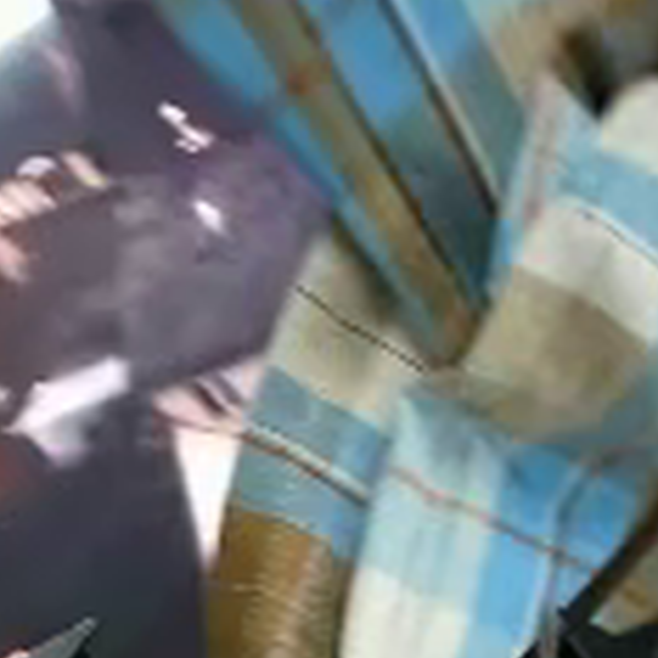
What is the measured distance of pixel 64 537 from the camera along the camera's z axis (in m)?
0.349

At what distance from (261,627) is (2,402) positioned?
0.093 m

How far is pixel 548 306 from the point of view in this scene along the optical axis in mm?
316

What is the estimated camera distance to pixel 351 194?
36.1 cm

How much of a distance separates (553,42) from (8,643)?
0.210 meters

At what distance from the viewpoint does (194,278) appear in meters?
0.377

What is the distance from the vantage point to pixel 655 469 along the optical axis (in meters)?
0.353

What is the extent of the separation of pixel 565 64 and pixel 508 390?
9.0 centimetres

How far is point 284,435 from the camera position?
1.113 feet

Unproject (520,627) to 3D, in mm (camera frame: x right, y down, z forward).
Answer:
(50, 78, 352)

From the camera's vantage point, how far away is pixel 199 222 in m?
0.382

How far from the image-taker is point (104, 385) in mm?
364

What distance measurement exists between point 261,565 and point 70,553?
0.054 m

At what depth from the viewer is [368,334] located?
1.157 feet

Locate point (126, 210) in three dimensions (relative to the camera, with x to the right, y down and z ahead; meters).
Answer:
(-0.056, -0.033, 0.380)

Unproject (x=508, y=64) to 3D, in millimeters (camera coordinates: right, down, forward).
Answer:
(47, -69, 363)

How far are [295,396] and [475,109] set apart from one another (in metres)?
0.090

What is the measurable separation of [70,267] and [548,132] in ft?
0.433
